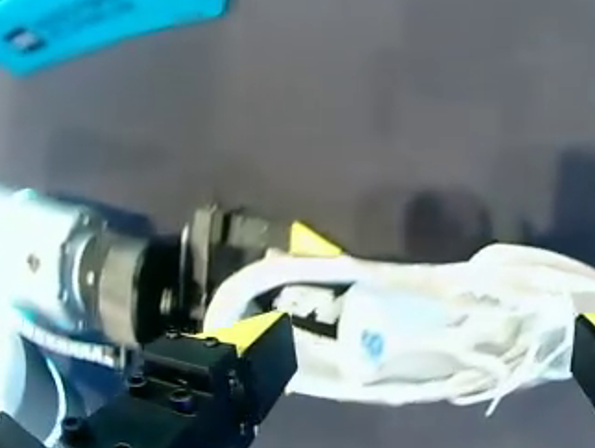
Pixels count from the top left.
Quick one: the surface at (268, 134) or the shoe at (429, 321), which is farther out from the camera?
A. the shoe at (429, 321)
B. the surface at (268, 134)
B. the surface at (268, 134)
